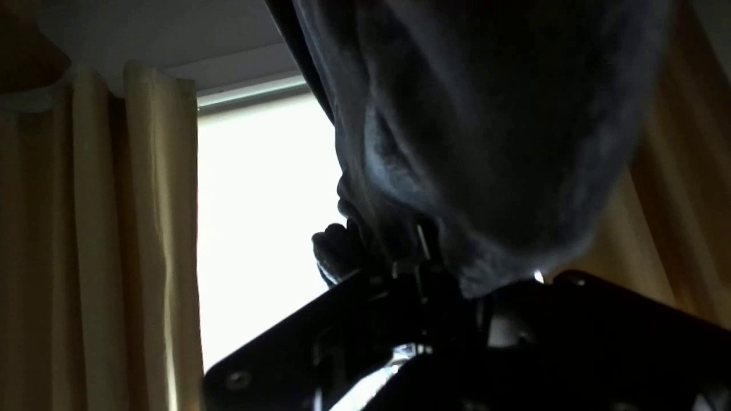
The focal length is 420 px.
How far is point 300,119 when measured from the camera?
53.89 inches

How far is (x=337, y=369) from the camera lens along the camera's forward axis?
0.105 m

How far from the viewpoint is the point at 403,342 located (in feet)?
0.409

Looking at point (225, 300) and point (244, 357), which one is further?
point (225, 300)

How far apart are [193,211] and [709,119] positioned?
1.346 metres

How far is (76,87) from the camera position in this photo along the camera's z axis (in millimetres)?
1166

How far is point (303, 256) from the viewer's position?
1276 mm

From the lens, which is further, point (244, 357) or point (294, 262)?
point (294, 262)

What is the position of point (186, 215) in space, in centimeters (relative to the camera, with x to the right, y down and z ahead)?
(-49.7, 2.5, 114.1)

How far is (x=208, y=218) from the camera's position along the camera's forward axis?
127.9 cm

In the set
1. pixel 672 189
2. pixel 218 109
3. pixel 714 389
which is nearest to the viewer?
pixel 714 389

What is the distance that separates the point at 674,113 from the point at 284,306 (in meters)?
1.189

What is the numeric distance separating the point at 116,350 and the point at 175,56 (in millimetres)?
931

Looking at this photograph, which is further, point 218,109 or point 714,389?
point 218,109

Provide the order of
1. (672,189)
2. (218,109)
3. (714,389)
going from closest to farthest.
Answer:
1. (714,389)
2. (672,189)
3. (218,109)

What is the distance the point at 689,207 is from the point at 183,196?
1.311m

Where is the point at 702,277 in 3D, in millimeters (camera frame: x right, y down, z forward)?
(795, 171, 1000)

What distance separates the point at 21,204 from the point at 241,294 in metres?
0.648

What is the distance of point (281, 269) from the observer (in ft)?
4.137

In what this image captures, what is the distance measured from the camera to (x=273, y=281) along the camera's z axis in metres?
1.252

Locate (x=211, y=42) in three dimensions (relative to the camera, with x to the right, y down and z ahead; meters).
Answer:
(-0.527, -0.550, 1.404)

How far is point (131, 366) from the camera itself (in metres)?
1.003

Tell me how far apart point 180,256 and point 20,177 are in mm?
546
